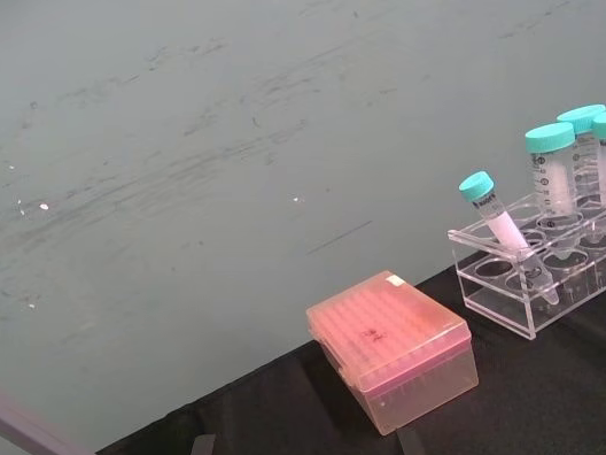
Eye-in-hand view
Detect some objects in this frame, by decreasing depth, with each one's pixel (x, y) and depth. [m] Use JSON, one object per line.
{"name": "centrifuge tube", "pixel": [478, 189], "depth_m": 0.318}
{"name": "pink pipette tip box", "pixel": [402, 354], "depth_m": 0.295}

